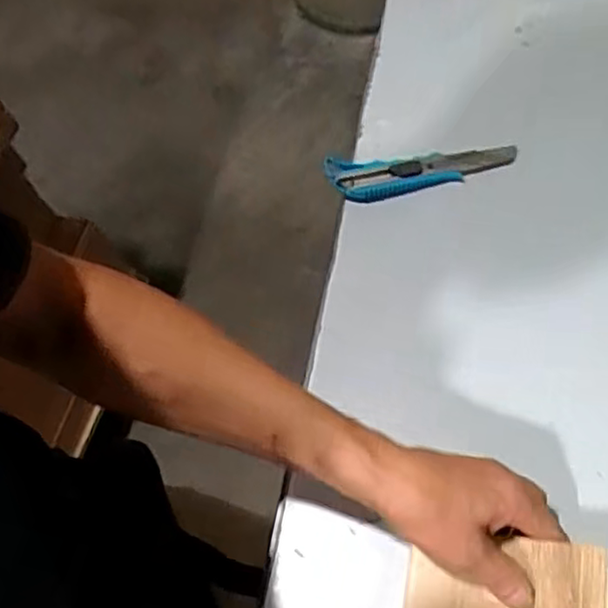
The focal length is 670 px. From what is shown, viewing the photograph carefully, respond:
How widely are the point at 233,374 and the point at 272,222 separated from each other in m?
1.498

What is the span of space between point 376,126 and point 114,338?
2.829 feet

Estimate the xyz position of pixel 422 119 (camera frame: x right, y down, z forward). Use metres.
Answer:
(0.204, -0.311, 1.142)

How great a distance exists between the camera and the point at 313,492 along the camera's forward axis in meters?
0.526

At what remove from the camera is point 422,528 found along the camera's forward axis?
1.247ft

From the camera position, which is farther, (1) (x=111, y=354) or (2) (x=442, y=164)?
(2) (x=442, y=164)

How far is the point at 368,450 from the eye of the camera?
0.399 m

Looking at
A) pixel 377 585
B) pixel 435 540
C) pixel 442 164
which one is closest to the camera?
pixel 435 540

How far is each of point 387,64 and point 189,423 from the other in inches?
31.50

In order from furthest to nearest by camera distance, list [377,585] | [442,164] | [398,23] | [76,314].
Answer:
[398,23] > [442,164] > [377,585] > [76,314]

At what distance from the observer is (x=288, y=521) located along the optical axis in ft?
1.720

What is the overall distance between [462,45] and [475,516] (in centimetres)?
74.9

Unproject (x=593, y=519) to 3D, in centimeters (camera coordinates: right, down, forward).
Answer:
(22.4, 16.7, 47.8)

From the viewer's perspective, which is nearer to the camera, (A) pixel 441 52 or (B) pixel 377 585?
(B) pixel 377 585

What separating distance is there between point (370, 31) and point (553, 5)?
110.4 centimetres

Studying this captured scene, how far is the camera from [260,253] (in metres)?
1.927

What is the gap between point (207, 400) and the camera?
0.428 m

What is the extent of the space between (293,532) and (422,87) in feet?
2.590

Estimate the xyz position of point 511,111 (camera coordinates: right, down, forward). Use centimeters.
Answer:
(32.2, -29.7, 101.7)

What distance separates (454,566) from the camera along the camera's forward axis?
1.282 feet

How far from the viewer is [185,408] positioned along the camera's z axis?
43.6 centimetres

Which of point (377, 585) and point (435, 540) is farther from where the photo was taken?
point (377, 585)

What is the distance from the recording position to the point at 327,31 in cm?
205.3
